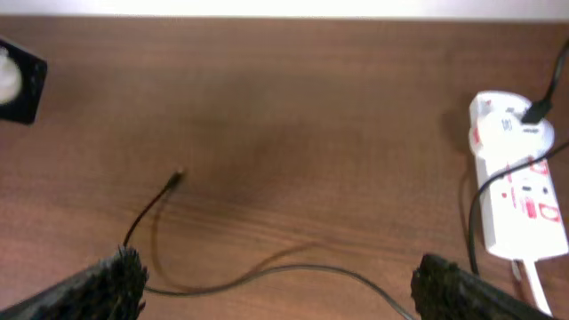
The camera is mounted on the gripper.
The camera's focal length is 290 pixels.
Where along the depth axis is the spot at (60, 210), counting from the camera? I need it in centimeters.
Approx. 38.8 cm
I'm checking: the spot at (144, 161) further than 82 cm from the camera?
No
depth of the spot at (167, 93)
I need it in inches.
Approx. 19.0 in
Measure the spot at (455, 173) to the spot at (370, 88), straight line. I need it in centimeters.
Approx. 17.1 cm
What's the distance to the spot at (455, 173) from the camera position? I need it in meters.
Approx. 0.351 m
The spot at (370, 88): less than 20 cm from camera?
No
